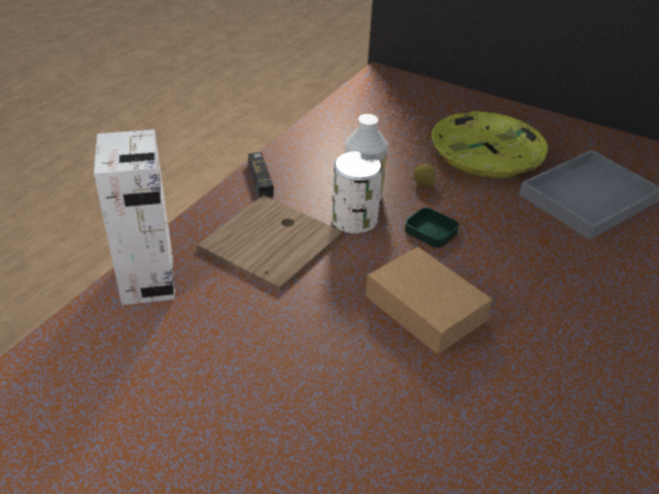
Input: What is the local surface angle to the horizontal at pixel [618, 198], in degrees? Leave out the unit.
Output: 0
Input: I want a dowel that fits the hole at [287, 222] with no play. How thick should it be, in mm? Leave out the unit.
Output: 22
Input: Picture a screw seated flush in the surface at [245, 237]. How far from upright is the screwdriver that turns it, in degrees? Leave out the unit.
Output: 0
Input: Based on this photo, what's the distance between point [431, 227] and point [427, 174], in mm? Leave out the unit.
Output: 112
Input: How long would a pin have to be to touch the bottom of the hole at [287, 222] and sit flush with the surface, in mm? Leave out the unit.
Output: 8
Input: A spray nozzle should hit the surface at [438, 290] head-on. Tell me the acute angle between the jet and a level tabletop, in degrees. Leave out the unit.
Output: 90
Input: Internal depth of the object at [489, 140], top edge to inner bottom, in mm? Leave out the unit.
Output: 26
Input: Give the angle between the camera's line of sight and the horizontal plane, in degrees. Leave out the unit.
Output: 40
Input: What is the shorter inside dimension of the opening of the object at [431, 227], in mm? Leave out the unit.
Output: 60
